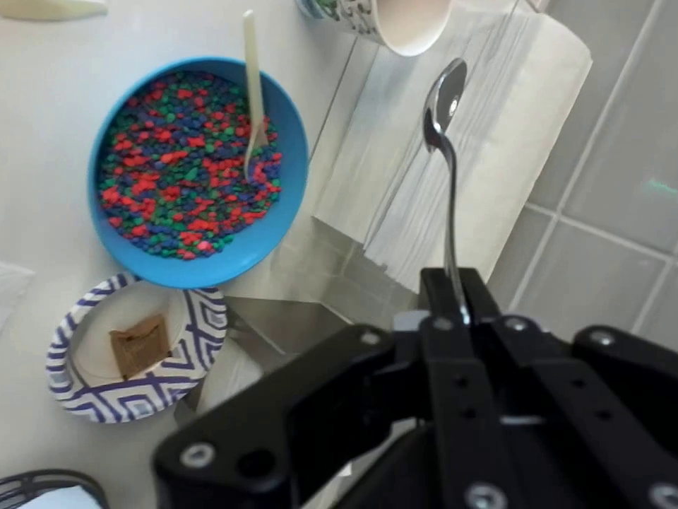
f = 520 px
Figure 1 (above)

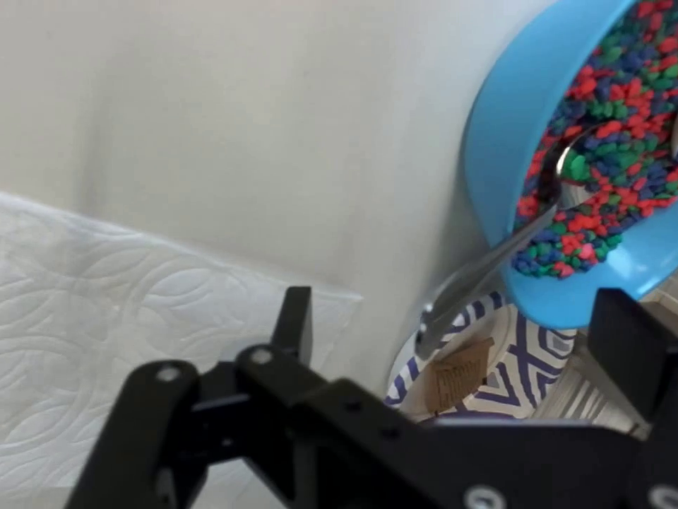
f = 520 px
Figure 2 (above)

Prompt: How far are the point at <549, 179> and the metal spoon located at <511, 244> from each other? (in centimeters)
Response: 6.0 centimetres

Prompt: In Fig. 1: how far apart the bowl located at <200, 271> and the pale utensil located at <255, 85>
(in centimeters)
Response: 15.2 centimetres

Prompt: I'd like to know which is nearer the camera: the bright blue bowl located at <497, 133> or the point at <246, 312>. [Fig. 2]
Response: The bright blue bowl located at <497, 133>

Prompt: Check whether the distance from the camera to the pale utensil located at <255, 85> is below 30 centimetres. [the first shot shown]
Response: No

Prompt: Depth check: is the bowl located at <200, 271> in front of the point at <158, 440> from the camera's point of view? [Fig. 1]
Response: Yes

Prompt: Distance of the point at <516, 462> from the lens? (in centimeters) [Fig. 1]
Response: 8.4 centimetres

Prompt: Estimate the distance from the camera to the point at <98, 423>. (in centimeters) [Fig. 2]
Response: 23.3 centimetres

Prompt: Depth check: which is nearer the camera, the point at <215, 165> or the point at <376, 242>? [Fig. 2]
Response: The point at <215, 165>

